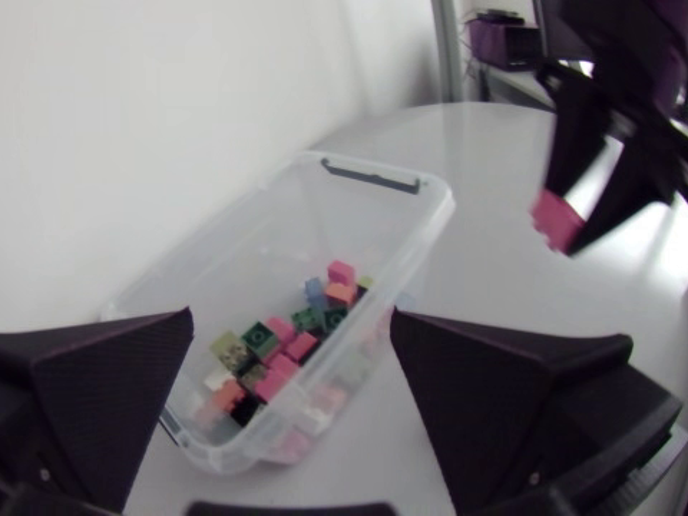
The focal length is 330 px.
What's farther from the viewpoint: the spot at (234, 502) or the spot at (80, 301)?
Answer:
The farther one is the spot at (80, 301).
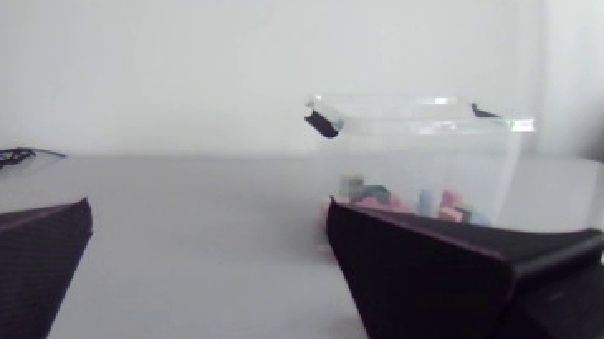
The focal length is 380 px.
What's farther from the viewpoint: the spot at (247, 81) or the spot at (60, 329)?
Answer:
The farther one is the spot at (247, 81).
